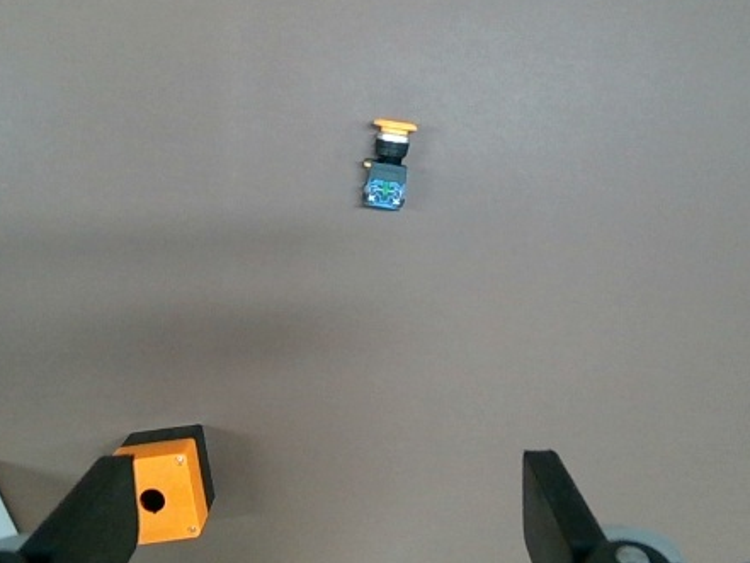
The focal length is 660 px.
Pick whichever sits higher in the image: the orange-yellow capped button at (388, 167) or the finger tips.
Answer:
The orange-yellow capped button at (388, 167).
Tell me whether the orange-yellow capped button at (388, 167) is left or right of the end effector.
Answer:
Right.
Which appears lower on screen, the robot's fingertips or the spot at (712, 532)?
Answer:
The spot at (712, 532).
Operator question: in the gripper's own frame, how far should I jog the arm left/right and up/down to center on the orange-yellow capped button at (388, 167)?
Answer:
Right: 1.1 in; up: 2.4 in.
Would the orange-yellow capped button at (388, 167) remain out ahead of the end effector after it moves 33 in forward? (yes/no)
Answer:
No.
